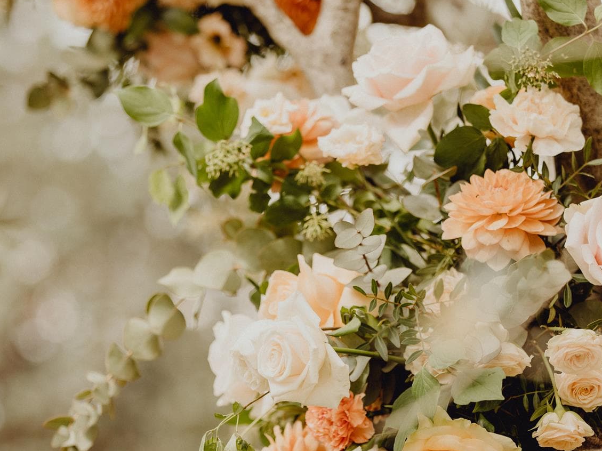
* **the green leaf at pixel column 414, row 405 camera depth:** 478 mm.
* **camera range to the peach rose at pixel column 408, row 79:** 539 mm.
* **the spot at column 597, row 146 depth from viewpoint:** 551 mm.
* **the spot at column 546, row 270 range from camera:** 494 mm.
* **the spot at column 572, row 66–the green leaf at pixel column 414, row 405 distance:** 258 mm.
